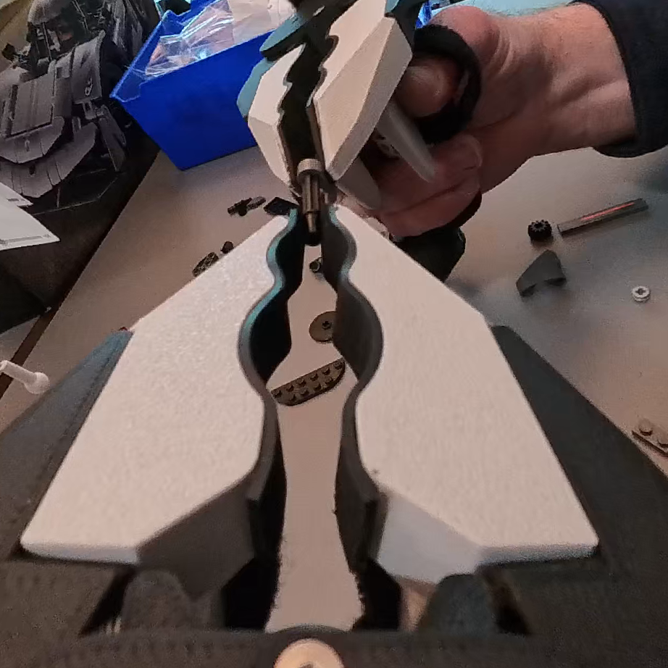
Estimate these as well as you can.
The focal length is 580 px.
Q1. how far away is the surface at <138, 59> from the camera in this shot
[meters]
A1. 0.574 m

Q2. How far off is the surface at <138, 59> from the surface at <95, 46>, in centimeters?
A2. 4.4 cm

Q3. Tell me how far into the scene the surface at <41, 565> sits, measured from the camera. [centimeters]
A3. 6.4 cm

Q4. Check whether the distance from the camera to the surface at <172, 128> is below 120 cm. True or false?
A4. true

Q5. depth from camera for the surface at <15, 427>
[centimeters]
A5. 7.8 cm

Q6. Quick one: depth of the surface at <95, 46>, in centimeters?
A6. 56.3 cm

